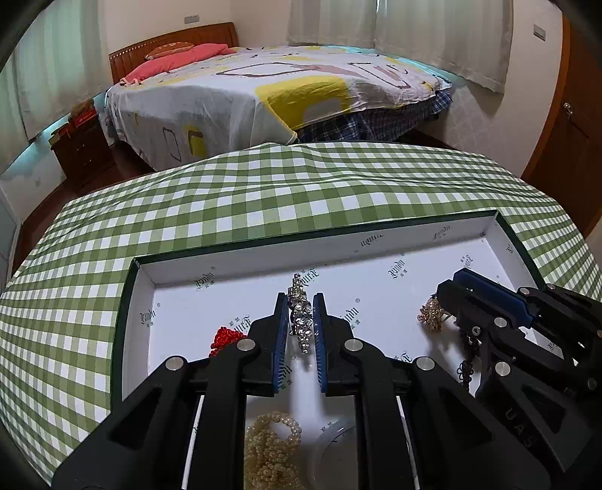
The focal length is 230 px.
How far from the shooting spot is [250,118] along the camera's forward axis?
31.4 cm

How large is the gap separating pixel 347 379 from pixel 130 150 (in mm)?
2175

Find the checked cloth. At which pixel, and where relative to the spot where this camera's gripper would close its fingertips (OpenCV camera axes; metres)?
[263, 188], offset (-0.038, -0.090, 0.097)

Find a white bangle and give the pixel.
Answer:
[331, 448]

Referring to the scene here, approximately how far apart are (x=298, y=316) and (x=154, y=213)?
18.9 cm

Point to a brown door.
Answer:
(564, 124)

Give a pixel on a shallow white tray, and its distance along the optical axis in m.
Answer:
[240, 264], 0.159 m

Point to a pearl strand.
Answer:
[271, 444]

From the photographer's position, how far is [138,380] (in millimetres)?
104

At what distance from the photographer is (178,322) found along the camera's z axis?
14.3cm

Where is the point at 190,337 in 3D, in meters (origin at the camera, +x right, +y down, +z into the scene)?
(-0.076, 0.065, 0.137)

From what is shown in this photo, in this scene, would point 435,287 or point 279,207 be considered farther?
point 279,207

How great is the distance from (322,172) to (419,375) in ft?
0.838

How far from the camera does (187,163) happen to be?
55.2cm

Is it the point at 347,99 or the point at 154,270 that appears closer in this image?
the point at 154,270

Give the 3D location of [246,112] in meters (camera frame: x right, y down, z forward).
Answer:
(-0.084, -0.201, 0.312)

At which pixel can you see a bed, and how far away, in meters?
[282,87], 0.315 meters

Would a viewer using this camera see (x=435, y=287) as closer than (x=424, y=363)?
No

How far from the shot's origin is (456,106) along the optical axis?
1052 mm

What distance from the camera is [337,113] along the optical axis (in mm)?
409

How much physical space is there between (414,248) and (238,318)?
15.2 centimetres

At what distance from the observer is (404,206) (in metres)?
0.207

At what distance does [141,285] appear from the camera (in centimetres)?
14.1
